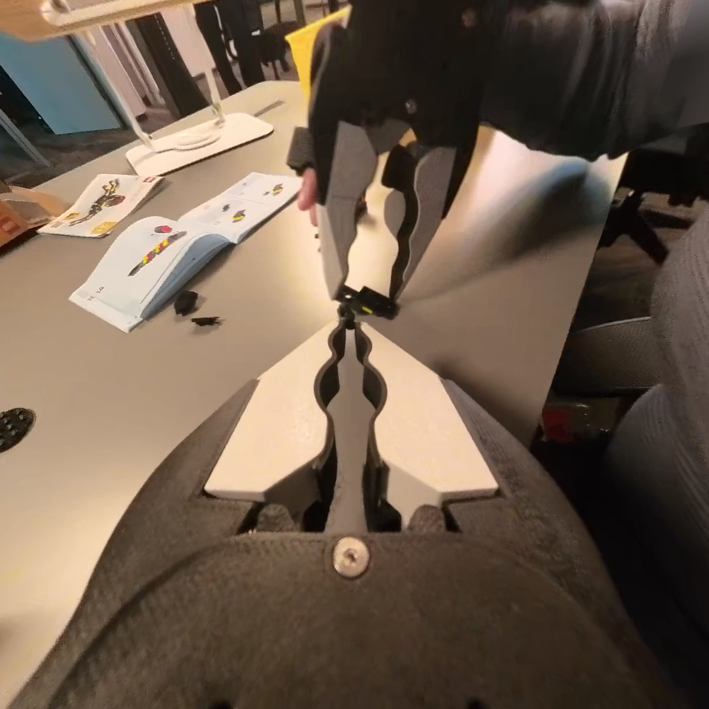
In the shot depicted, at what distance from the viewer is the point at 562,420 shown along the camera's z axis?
0.311 meters

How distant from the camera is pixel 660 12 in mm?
198

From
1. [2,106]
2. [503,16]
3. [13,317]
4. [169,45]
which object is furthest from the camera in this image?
[2,106]

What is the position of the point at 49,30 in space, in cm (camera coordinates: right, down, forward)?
(-34.5, -36.7, 33.7)

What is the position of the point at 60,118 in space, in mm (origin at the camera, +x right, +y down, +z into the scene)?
(-3198, -2564, 3234)

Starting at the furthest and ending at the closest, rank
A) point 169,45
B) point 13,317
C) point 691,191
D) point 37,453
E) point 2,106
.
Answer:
point 2,106 > point 169,45 > point 691,191 > point 13,317 > point 37,453

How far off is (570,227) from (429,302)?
0.511ft

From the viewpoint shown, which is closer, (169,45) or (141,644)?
(141,644)

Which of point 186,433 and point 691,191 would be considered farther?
point 691,191

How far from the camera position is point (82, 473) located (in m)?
0.182

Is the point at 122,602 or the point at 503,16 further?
the point at 503,16

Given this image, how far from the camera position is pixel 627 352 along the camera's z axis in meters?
0.311

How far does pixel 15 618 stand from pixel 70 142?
4.764 meters

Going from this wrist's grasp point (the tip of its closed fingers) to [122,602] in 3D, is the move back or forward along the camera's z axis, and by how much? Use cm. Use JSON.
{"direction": "back", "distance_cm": 10.4}

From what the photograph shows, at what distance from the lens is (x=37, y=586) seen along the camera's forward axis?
0.487ft

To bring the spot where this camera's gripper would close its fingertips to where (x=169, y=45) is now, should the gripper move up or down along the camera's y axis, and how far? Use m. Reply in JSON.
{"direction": "up", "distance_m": 2.144}

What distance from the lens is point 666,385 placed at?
16.4 centimetres

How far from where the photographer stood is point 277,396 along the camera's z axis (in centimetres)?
8.9

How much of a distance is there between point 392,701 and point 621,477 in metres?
0.251

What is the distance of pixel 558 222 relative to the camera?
269mm

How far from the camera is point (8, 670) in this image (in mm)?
131

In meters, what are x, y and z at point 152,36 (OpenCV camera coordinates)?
(-1.250, -1.970, 1.842)

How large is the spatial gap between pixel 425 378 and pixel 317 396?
3.6cm

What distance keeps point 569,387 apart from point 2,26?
710 millimetres

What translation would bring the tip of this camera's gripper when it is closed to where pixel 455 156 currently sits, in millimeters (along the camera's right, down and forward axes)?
(60, -103, 26)

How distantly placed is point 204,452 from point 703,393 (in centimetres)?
20.4

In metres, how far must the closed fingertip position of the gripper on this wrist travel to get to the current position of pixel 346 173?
0.086
